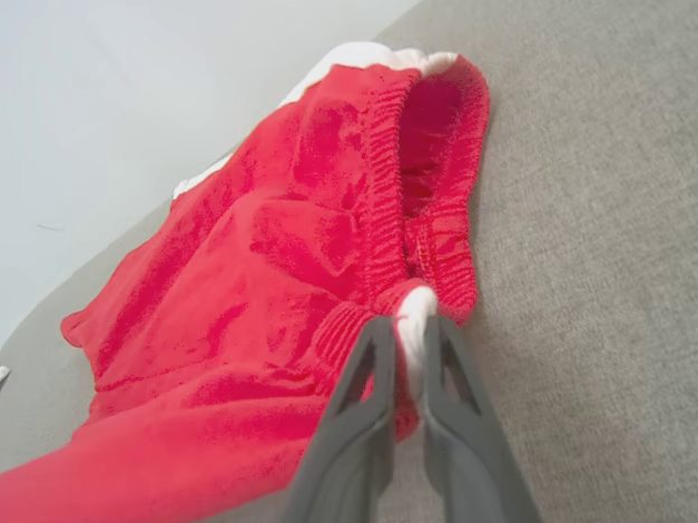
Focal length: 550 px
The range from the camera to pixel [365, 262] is 19 centimeters.
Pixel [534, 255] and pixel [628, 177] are 4 centimeters apart.
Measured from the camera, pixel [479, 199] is 19 centimeters away.
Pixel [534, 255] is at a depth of 16 centimeters.
